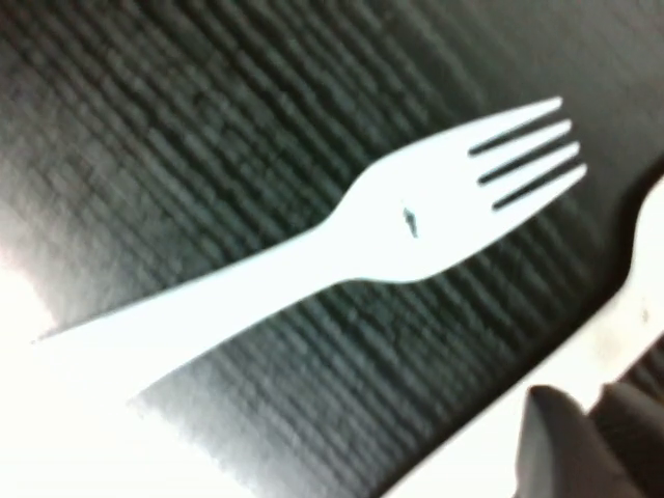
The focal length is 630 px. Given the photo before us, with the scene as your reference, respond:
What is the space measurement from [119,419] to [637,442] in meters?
0.12

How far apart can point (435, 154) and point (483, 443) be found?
0.226ft

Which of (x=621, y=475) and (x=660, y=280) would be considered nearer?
(x=621, y=475)

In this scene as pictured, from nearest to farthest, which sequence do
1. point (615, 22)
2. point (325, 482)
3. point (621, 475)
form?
point (621, 475) → point (615, 22) → point (325, 482)

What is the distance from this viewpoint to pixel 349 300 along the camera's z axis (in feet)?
0.48

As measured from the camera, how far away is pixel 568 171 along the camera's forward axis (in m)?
0.14

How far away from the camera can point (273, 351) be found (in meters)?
0.15

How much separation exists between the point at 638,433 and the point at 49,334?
0.13 metres

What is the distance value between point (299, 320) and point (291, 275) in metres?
0.01

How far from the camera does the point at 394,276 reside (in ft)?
0.45

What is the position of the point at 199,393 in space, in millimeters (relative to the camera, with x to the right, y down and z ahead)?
(-32, 32, 153)

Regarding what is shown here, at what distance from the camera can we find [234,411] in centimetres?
15.3

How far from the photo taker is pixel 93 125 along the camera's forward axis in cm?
14.4

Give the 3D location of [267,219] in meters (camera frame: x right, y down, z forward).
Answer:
(-0.015, -0.010, 0.145)

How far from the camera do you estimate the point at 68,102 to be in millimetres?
144

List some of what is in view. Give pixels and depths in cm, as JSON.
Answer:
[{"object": "knife", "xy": [623, 312], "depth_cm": 14.3}, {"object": "pale fork", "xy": [405, 222], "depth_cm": 13.4}]

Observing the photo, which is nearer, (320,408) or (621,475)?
(621,475)

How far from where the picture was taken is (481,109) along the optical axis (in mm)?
139
